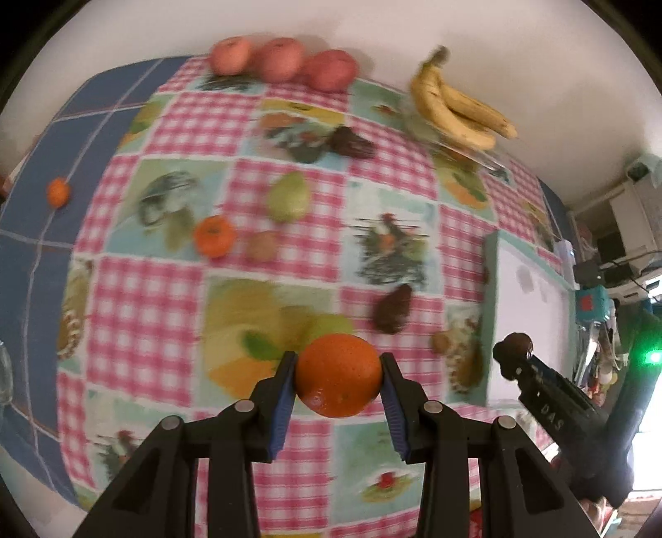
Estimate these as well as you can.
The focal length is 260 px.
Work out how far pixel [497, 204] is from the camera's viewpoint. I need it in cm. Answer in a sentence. From where the picture was taken, pixel [497, 204] is about 34.1 cm away.
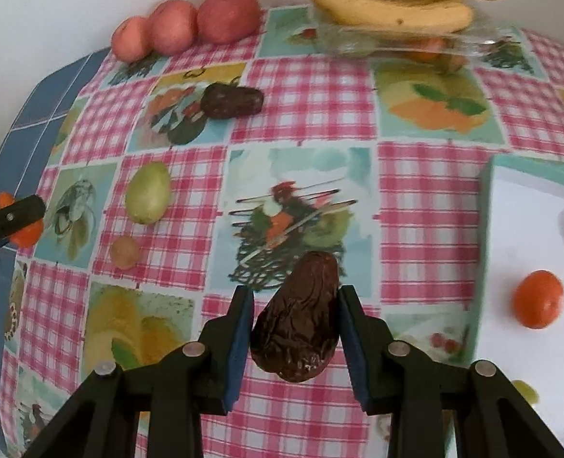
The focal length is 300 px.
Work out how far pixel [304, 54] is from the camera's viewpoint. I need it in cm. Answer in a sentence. From where the picture was taken, pixel [304, 54] is about 28.0 cm away.
